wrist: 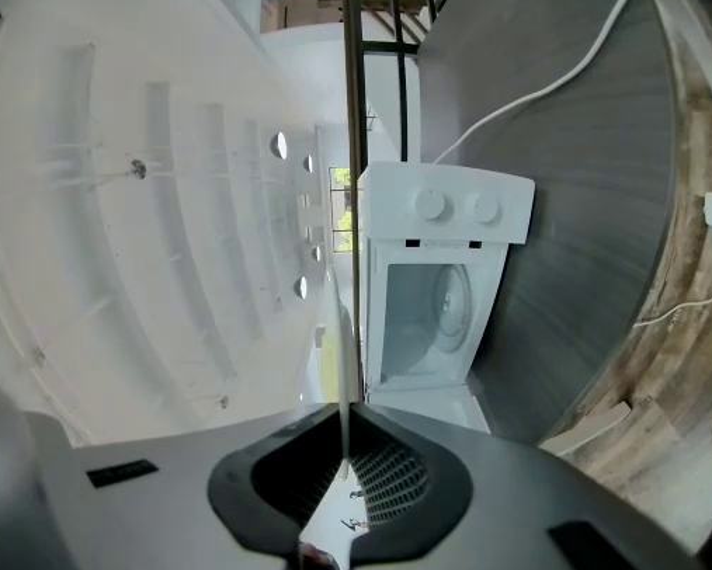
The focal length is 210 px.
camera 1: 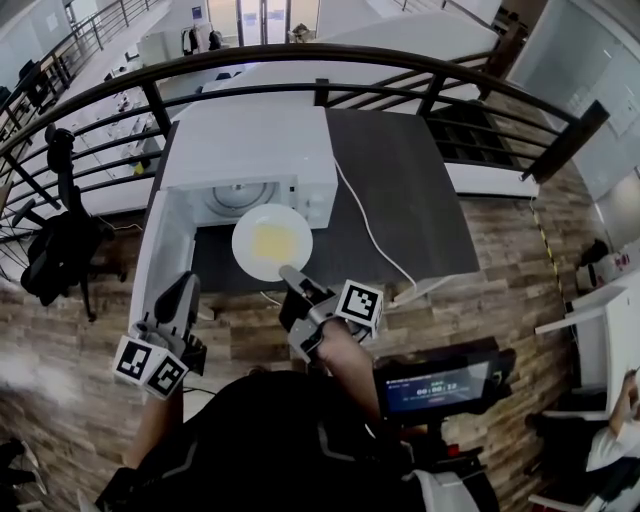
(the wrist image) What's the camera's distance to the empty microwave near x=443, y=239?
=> 29.6 centimeters
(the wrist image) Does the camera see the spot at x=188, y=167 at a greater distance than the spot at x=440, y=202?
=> Yes
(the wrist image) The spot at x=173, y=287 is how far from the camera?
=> 278.9 centimeters
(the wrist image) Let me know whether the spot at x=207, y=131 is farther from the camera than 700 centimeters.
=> No
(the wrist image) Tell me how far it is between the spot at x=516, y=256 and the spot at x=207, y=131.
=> 527.8 centimeters
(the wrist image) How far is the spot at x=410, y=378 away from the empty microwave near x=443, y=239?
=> 32.6 centimeters
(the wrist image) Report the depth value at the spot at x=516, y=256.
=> 33.5 centimeters
